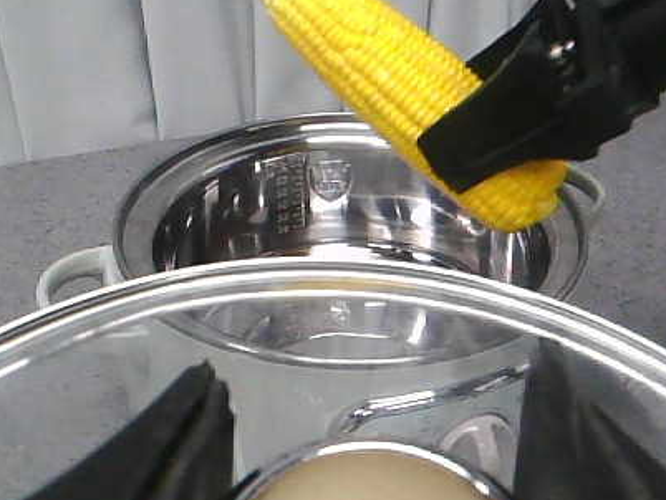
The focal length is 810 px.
At what distance from the camera does the open pot located at (277, 212) appear (mm)? Digits only.
Answer: 508
At what distance from the camera does the yellow corn located at (375, 62) appear (mm)? Digits only.
Answer: 344
At what distance from the camera does pixel (353, 466) appear (mm)? Digits only.
Answer: 100
At what distance from the camera does pixel (118, 495) appear (mm)? Digits only.
Answer: 83
At what distance from the camera does pixel (597, 262) appear (mm)? Digits only.
Answer: 615
